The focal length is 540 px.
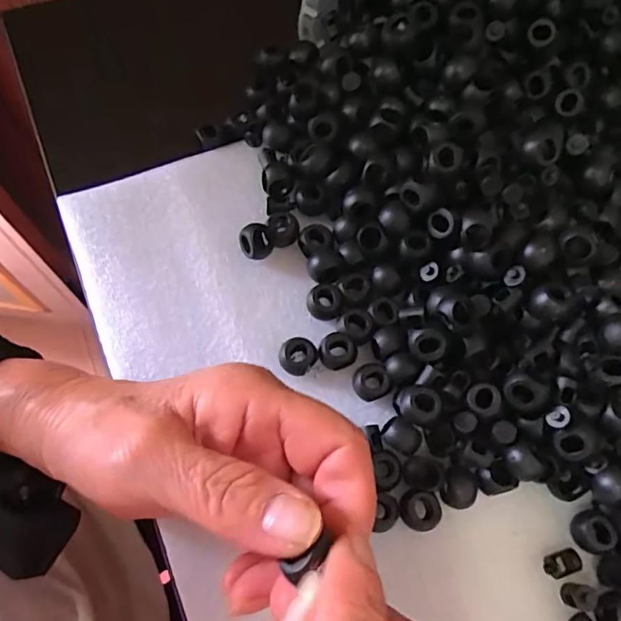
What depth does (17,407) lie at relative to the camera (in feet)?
0.652

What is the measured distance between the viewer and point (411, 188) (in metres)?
0.253

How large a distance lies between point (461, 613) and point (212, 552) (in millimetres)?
107

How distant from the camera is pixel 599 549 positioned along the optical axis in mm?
227

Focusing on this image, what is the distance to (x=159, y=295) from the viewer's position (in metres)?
0.266

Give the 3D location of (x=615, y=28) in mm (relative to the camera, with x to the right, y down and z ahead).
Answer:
(162, -149, 303)

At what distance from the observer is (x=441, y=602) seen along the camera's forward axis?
0.734ft

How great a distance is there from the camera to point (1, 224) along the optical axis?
622 millimetres

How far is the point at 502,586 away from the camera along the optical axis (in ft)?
0.745

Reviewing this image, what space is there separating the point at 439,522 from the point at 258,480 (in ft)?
0.363

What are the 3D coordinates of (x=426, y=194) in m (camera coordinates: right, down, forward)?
(0.052, -0.051, 0.250)

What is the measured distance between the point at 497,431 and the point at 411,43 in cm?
18.8

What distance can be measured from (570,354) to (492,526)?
0.269ft

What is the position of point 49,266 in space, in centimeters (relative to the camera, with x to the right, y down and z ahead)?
(-35.3, -5.7, 72.4)

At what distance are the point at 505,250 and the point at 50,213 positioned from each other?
25.97 inches

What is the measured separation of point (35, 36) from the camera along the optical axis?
0.366 meters

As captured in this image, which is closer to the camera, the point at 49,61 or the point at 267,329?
the point at 267,329

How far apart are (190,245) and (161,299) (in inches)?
1.25

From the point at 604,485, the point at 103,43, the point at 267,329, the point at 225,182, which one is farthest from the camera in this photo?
the point at 103,43

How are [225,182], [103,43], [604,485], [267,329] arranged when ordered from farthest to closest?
[103,43]
[225,182]
[267,329]
[604,485]

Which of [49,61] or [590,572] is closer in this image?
[590,572]

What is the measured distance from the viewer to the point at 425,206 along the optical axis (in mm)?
252
